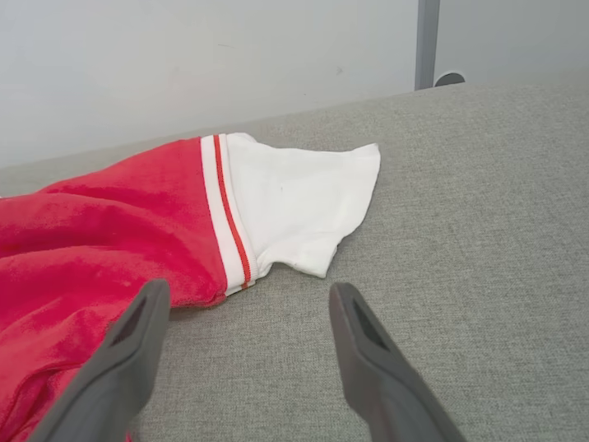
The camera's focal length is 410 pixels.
What distance is the garment at (47,256) from the camera at?
about 20.5 centimeters
How far does the camera sit from the spot at (173,272)?
about 21.9 centimeters
Taking the spot at (160,247) as the closer one, how much farther is the spot at (271,87)?
about 37.6 centimeters
